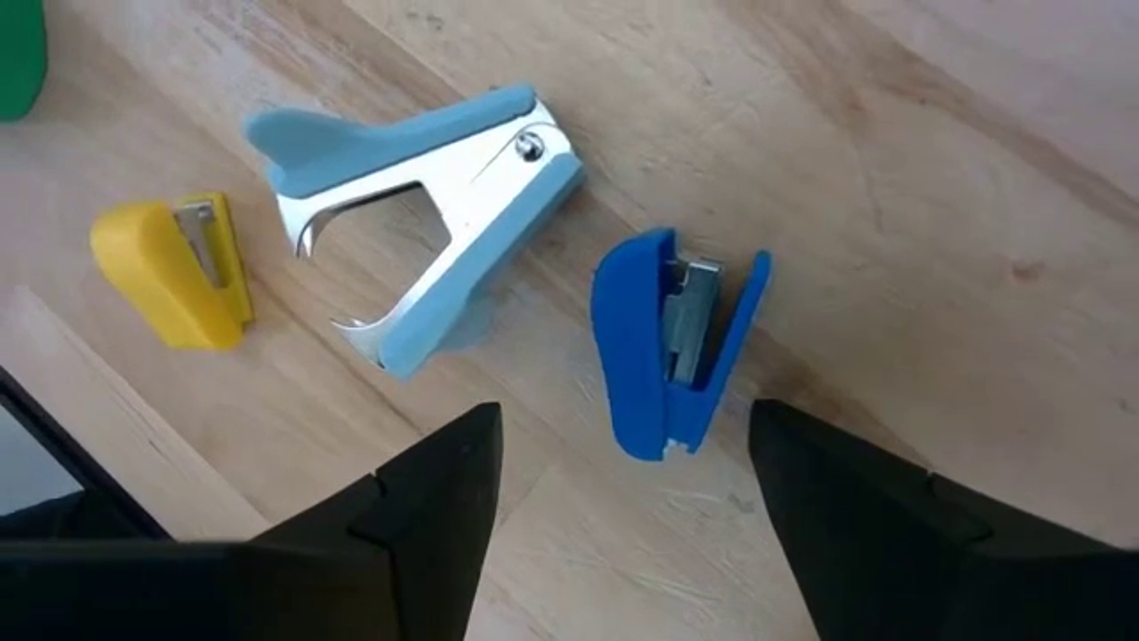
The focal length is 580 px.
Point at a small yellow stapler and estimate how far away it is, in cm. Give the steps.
Location: (164, 248)
Edge pixels: (154, 203), (188, 345)
Size in pixels = √((188 - 154)² + (345 - 203)²) = 146 px
True size ≈ 3.4 cm
Depth = focal length · true size / size in pixels = 580 · 3.4 / 146 = 13.5 cm
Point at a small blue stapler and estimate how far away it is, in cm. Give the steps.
Location: (654, 291)
Edge pixels: (617, 440), (688, 261)
Size in pixels = √((688 - 617)² + (440 - 261)²) = 193 px
True size ≈ 3.2 cm
Depth = focal length · true size / size in pixels = 580 · 3.2 / 193 = 9.6 cm
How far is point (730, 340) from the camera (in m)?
0.093
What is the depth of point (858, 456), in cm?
7.9
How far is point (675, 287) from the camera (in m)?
0.095
